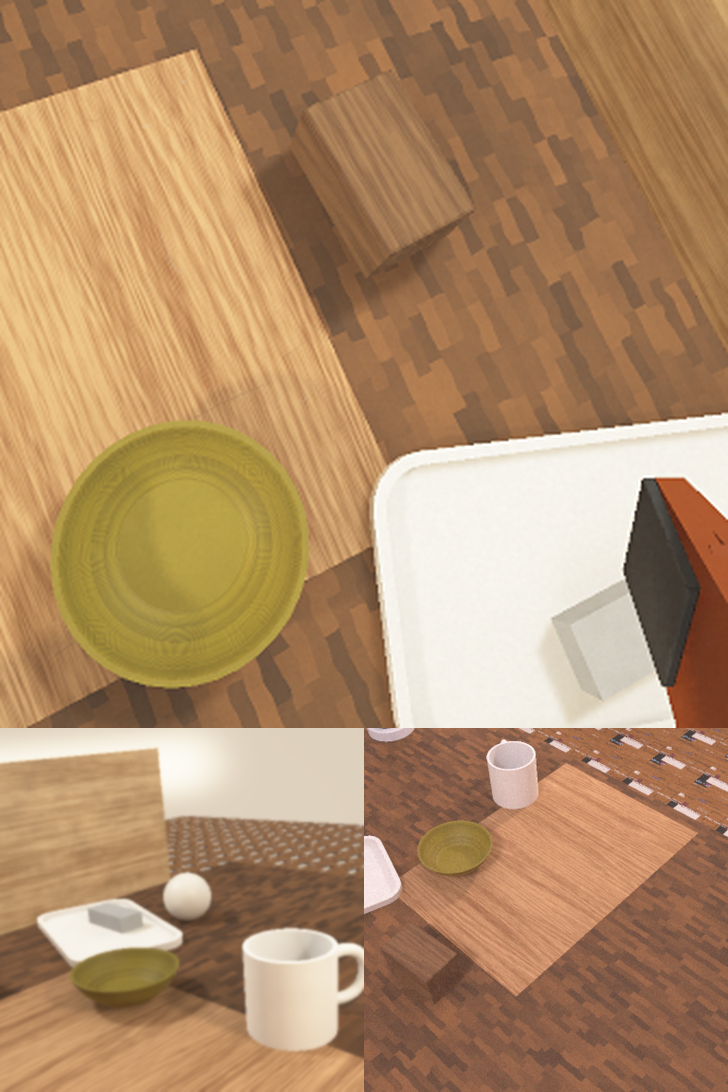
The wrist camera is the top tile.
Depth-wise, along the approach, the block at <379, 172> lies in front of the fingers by 11.8in.
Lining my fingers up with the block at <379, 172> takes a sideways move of 0.7in right.
